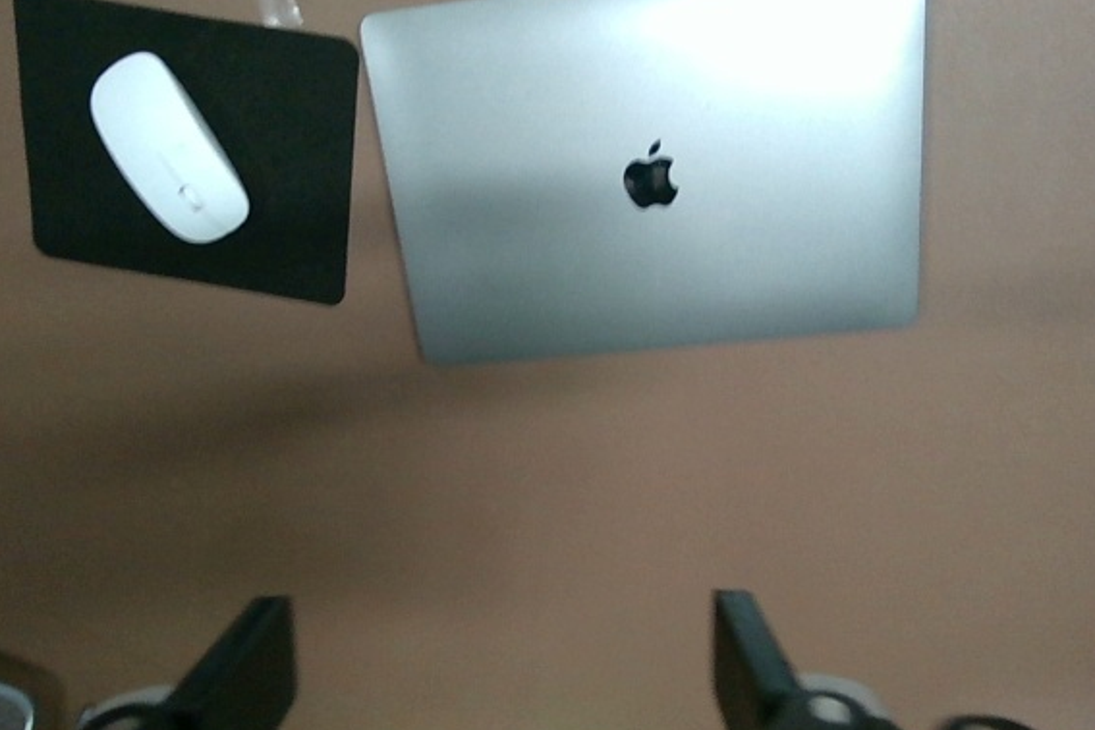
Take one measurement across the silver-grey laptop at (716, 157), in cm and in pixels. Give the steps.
True size: about 30.5 cm
Endpoints: (392, 202), (922, 129)
Size in pixels = sqrt((922 - 392)^2 + (202 - 129)^2) = 535 px
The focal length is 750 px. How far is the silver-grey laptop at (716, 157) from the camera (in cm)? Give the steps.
Distance = focal length * true size / size in pixels = 750 * 30.5 / 535 = 42.8 cm
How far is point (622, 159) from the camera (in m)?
0.43
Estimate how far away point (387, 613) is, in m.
0.55
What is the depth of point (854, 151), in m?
0.42
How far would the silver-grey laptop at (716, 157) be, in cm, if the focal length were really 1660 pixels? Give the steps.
Distance = focal length * true size / size in pixels = 1660 * 30.5 / 535 = 94.6 cm
